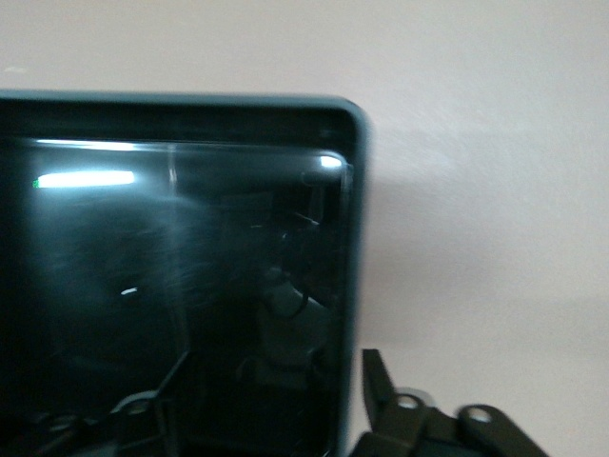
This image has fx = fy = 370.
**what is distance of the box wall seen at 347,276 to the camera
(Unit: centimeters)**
20.8 cm.

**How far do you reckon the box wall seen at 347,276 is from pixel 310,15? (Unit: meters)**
0.159 m.

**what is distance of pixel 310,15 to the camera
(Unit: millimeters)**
223 mm.

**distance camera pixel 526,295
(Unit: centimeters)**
22.2 cm.

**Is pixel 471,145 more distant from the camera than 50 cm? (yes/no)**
No.

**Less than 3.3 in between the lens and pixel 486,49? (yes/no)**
No.

